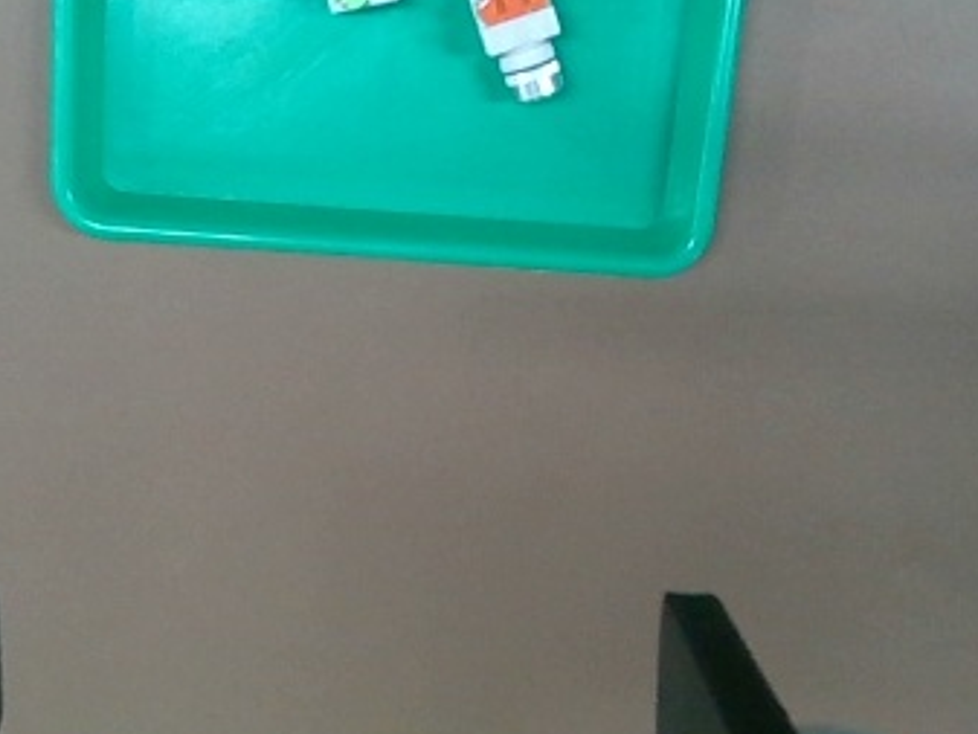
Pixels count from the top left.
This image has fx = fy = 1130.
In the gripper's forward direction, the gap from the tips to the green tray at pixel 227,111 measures 43 cm.
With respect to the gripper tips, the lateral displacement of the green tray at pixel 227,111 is 8 cm left.
